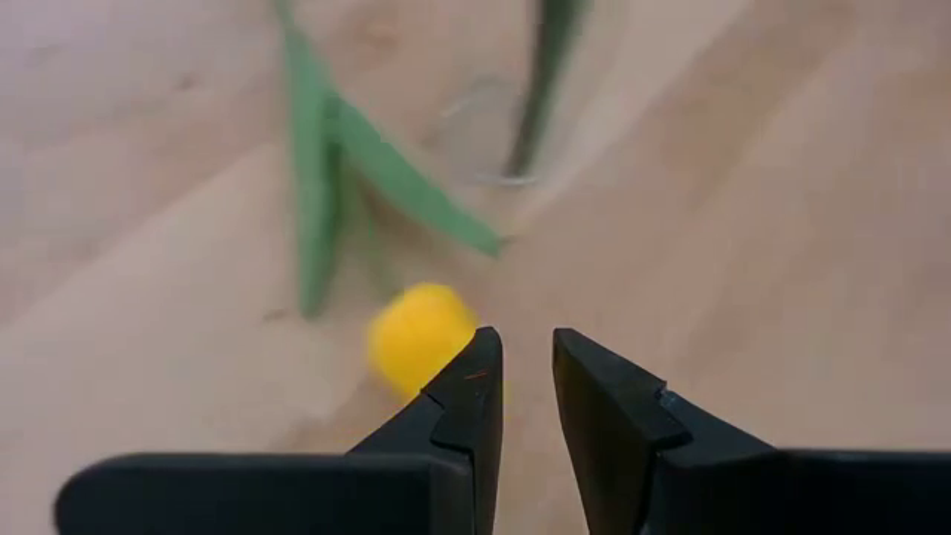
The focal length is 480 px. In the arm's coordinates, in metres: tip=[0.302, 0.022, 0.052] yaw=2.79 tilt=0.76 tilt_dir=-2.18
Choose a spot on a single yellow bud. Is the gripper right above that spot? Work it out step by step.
Single yellow bud: pixel (421, 335)
Where the gripper would land: (469, 392)
Offset right in the picture ≈ -0.020 m
Offset up in the picture ≈ 0.012 m
Picture right, in the arm's axes = (cos(yaw), sin(yaw)) = (cos(2.79), sin(2.79)) = (-0.939, 0.344)
Picture up, in the arm's axes = (-sin(yaw), cos(yaw)) = (-0.344, -0.939)
Move = offset right × picture right + offset up × picture up = -0.020 × (-0.939, 0.344) + 0.012 × (-0.344, -0.939) = (0.015, -0.018) m
Target = tip + move = (0.302, 0.022) + (0.015, -0.018) = (0.317, 0.004) m
Distance to move = √(0.015² + (-0.018)²) = 0.023 m
Lined up (within 0.02 m)? 0.023 ≥ 0.02, so no
